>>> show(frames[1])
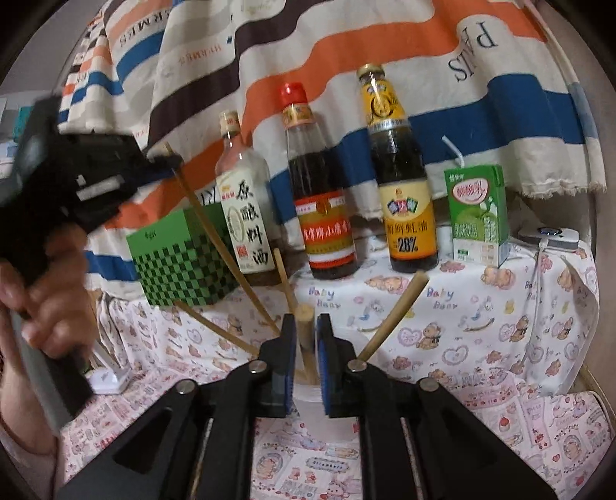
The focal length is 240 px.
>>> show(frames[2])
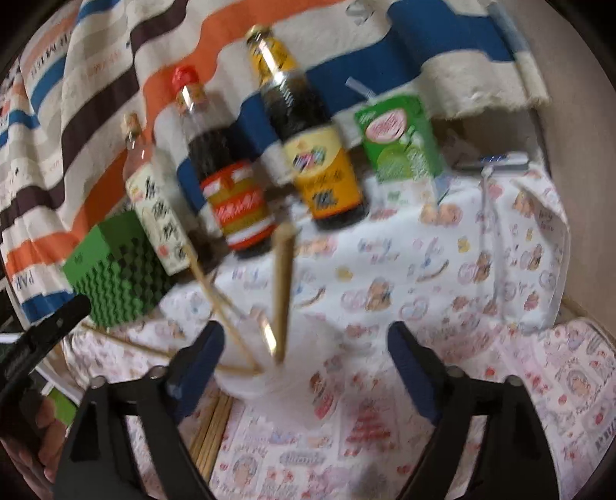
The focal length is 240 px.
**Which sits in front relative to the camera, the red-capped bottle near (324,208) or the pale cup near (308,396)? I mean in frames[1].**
the pale cup

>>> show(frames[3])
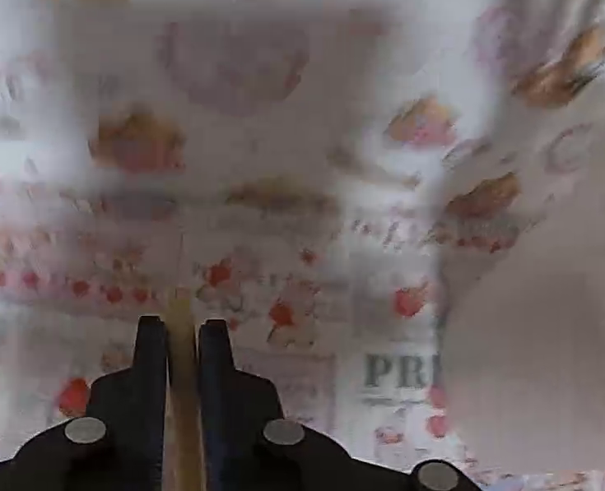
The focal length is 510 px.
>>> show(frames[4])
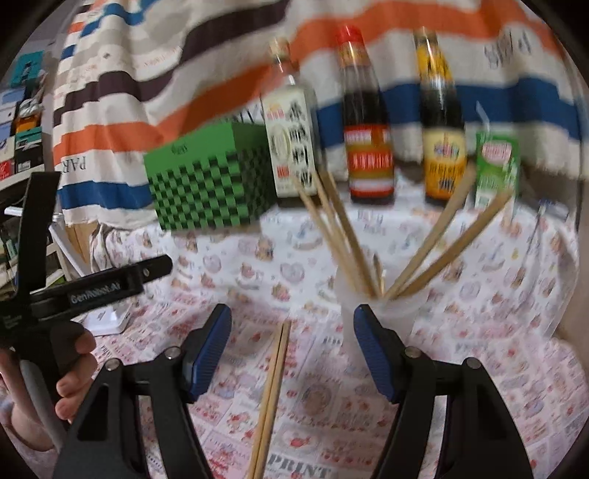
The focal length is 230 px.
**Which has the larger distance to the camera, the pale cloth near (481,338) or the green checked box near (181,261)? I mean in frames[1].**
the green checked box

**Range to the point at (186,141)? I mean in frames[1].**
12.9 inches

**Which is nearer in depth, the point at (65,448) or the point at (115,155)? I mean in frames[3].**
the point at (65,448)

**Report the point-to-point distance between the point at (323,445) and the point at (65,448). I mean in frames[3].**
1.7 inches

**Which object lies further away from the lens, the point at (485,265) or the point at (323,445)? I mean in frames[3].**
the point at (485,265)

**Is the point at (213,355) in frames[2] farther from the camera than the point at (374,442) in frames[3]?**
no

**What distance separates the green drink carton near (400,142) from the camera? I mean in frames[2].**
7.3 inches

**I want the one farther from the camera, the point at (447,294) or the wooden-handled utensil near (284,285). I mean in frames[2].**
the point at (447,294)

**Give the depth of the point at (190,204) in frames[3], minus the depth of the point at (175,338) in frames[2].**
-4.5 inches

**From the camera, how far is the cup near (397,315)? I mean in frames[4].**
6.7 inches

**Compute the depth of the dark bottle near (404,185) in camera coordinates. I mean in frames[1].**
8.5 inches

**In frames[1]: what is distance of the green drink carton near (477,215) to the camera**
7.9 inches

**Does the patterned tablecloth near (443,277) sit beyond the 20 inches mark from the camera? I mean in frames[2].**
no

